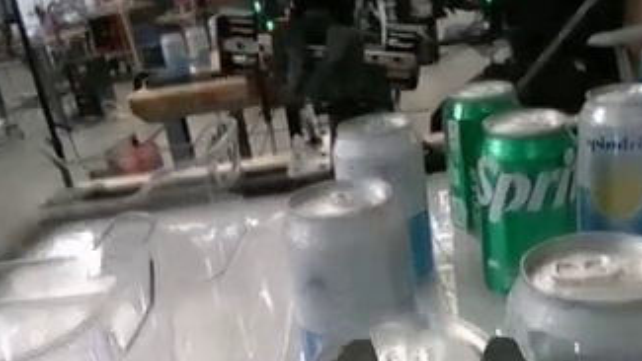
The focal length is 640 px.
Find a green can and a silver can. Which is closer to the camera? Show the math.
Green can: pixel (524, 168), depth ≈ 39.9 cm
Silver can: pixel (599, 308), depth ≈ 20.1 cm
Comparison: 20.1 < 39.9
Closer: silver can
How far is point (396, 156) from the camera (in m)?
0.425
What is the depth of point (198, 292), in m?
0.520
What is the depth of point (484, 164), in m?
0.416
